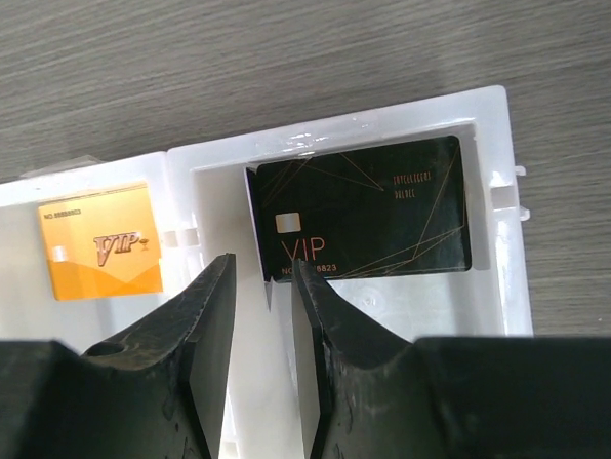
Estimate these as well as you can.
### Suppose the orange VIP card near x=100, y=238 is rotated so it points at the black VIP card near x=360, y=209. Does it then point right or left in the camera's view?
right

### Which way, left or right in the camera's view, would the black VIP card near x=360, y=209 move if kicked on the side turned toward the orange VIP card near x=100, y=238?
right

